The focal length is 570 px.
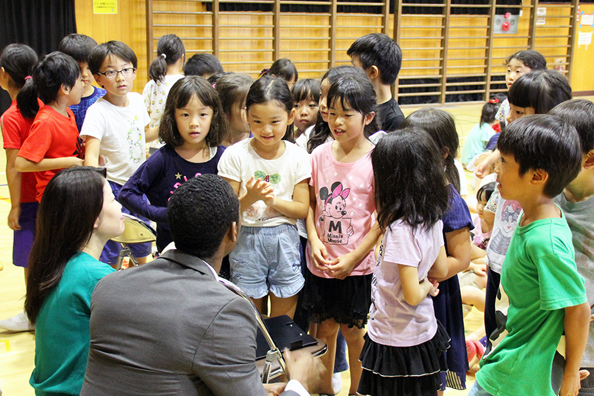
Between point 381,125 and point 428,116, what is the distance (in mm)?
480

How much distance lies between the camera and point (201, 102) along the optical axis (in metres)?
2.12

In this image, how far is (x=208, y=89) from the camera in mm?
2150

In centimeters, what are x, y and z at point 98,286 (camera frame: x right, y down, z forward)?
(-42, 19, 123)

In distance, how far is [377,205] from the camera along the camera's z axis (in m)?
1.75

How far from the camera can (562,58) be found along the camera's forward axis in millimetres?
11397

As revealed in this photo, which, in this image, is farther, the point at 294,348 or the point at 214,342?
the point at 294,348

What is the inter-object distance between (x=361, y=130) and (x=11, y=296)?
88.9 inches

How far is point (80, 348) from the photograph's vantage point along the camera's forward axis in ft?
4.59

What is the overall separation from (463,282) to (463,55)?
8583 millimetres

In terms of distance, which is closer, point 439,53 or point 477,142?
point 477,142

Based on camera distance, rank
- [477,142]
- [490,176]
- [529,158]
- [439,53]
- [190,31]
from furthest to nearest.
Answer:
[439,53], [190,31], [477,142], [490,176], [529,158]

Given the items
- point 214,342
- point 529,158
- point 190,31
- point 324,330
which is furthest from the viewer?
point 190,31

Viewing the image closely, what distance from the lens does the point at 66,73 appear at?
8.28ft

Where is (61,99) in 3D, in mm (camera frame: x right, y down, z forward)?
(-1062, -444, 2590)

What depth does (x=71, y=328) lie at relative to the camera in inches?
54.9

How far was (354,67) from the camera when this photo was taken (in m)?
2.19

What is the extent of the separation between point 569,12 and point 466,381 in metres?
11.0

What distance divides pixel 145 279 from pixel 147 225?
3.74 feet

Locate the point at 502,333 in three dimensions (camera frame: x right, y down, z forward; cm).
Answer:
(56, 37, 154)

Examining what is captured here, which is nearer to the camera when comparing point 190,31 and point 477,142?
point 477,142

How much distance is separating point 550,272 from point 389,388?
65cm

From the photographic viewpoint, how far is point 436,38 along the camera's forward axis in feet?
33.7
